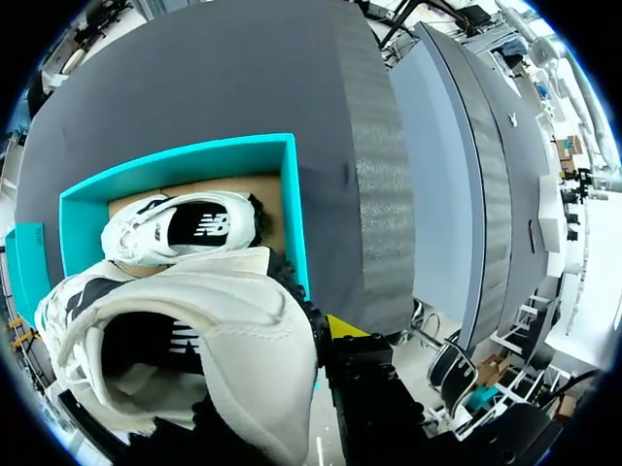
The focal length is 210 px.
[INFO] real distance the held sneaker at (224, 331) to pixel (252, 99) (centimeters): 37.5
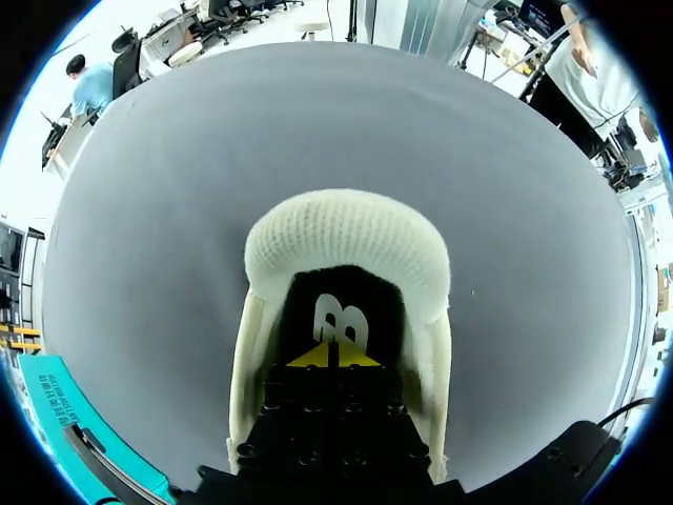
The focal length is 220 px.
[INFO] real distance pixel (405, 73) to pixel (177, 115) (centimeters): 31.1
